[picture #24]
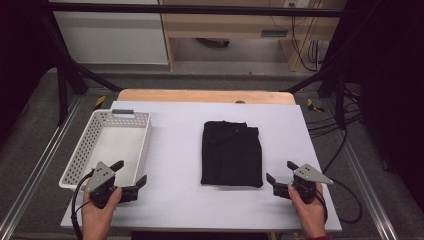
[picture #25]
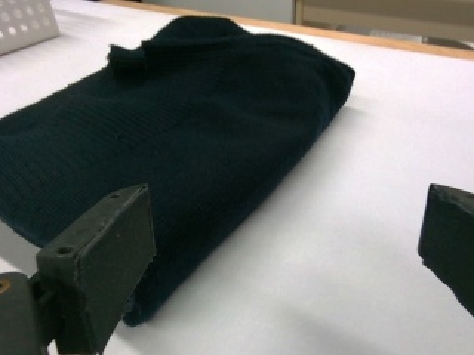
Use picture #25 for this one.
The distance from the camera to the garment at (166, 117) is 221 mm.
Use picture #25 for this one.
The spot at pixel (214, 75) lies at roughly 245 mm from the camera.
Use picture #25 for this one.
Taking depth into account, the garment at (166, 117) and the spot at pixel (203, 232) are 96 mm apart.
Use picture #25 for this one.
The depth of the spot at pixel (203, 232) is 161 mm.
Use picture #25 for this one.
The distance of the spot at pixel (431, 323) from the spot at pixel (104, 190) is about 168 mm.
